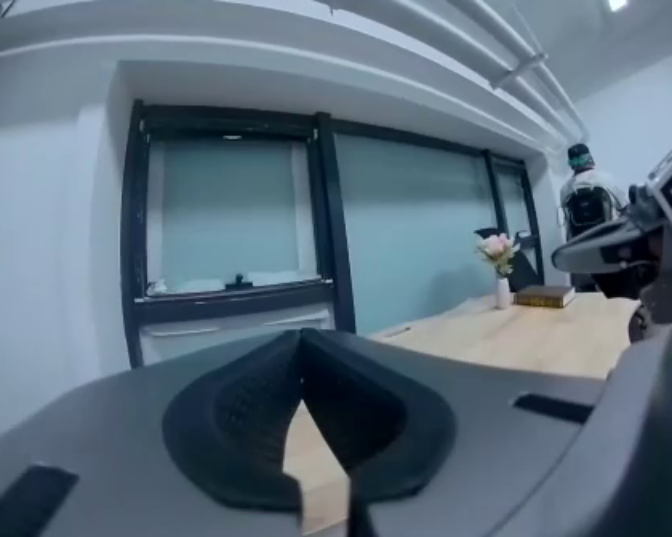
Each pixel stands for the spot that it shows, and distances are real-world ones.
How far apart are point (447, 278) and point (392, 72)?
1352 millimetres

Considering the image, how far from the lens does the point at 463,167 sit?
182.4 cm

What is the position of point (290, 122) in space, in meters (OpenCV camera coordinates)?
(-0.213, -0.719, 1.026)

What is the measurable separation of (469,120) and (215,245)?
1.736 metres

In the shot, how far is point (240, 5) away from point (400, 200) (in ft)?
4.308

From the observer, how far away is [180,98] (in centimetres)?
73.2

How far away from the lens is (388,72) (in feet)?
3.334

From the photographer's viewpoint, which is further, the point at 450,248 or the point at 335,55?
the point at 450,248

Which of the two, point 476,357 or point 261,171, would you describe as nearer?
point 476,357

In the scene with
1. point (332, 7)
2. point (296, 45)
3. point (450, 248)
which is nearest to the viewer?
point (332, 7)

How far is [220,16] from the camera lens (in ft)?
1.755

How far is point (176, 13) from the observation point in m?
0.454

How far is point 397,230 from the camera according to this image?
56.36 inches

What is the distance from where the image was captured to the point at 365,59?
3.029ft

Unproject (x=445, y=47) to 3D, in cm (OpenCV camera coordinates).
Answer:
(59.1, -104.3, 83.9)

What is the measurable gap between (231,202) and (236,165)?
18.1cm

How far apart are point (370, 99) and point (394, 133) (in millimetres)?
429

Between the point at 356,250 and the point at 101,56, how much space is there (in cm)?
142.5

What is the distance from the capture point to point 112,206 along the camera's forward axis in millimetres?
606

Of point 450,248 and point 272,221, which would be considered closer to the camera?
point 272,221

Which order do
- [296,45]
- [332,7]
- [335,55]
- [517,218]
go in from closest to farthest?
[332,7]
[296,45]
[335,55]
[517,218]

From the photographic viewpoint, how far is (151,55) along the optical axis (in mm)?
481

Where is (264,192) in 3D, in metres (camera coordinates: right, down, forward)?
(-0.329, -0.349, 1.042)
